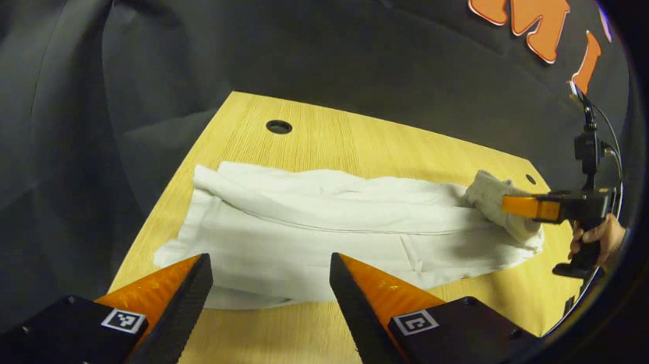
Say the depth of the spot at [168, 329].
Around 6.4 centimetres.
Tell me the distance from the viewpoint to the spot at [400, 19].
Around 39.6 centimetres.
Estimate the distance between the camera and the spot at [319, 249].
The depth is 29.3 centimetres.
